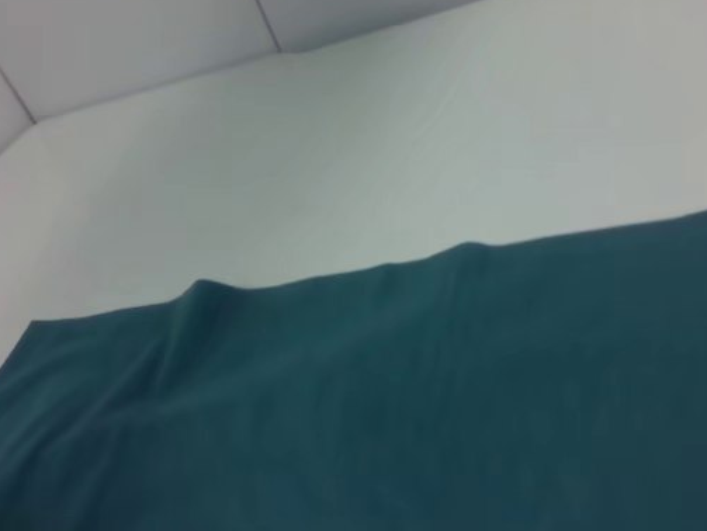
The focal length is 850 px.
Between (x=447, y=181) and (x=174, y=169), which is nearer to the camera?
(x=447, y=181)

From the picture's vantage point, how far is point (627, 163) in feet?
1.77

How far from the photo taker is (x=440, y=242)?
54.7 centimetres

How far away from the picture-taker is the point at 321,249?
59.8 cm

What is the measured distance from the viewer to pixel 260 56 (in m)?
1.02

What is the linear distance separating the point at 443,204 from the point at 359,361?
162mm

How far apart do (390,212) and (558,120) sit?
0.14 m

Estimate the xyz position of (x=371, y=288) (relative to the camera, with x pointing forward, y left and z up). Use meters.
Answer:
(0.521, -0.011, -0.014)

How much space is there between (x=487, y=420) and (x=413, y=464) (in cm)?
3.9

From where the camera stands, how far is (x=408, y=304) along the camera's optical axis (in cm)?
49.3

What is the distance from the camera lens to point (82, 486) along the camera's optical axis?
46.5 centimetres

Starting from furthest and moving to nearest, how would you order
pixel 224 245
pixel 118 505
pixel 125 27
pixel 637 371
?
pixel 125 27 > pixel 224 245 > pixel 118 505 > pixel 637 371

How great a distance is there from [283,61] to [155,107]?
6.65 inches

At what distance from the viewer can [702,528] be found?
1.023 ft

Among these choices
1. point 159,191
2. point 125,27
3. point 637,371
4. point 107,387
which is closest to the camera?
point 637,371

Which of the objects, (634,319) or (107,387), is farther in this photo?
(107,387)

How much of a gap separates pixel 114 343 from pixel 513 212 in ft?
0.93

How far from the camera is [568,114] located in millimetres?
619

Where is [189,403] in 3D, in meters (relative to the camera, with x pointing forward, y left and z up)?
(0.493, 0.096, -0.081)

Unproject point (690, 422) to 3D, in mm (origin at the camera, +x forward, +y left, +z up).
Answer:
(352, -137, -64)

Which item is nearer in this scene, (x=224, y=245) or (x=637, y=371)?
(x=637, y=371)

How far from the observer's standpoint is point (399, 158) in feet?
2.19

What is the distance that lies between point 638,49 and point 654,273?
0.29m
